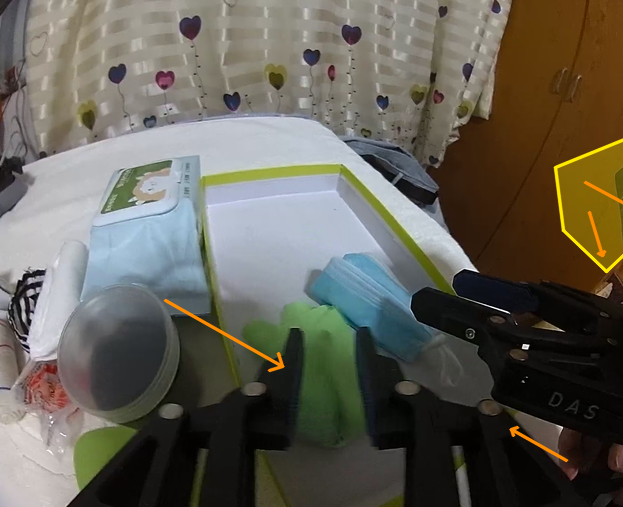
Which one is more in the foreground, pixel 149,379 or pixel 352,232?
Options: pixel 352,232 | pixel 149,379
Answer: pixel 149,379
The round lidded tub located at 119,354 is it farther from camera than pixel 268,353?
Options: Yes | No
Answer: No
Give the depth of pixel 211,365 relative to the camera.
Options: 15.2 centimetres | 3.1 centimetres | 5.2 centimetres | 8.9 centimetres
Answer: 15.2 centimetres
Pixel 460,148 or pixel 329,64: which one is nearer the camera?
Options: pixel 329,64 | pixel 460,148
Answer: pixel 329,64
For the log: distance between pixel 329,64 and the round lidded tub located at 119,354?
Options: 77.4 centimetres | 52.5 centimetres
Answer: 77.4 centimetres
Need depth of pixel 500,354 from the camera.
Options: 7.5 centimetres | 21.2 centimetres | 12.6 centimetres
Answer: 7.5 centimetres
